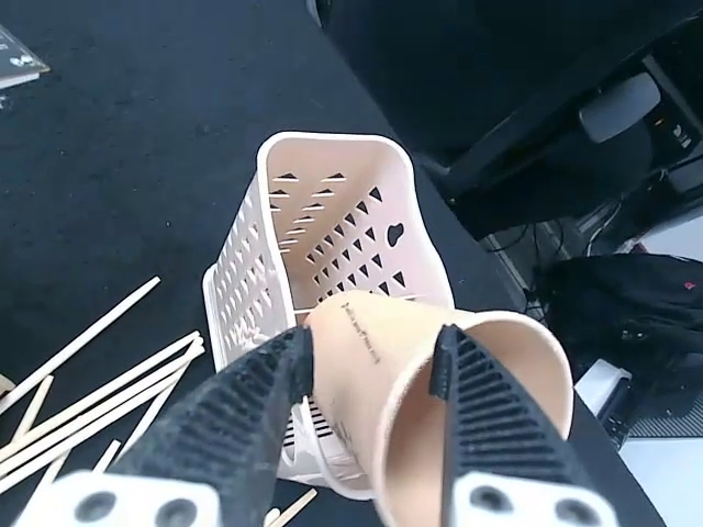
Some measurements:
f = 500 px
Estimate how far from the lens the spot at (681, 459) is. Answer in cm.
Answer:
97.3 centimetres.
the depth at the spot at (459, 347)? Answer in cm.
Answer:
11.6 centimetres.
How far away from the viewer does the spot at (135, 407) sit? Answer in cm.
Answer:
29.6 centimetres.
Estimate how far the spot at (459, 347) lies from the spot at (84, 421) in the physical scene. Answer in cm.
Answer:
25.1 centimetres.
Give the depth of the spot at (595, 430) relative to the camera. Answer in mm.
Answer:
429 millimetres.
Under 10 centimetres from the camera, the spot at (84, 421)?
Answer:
No.
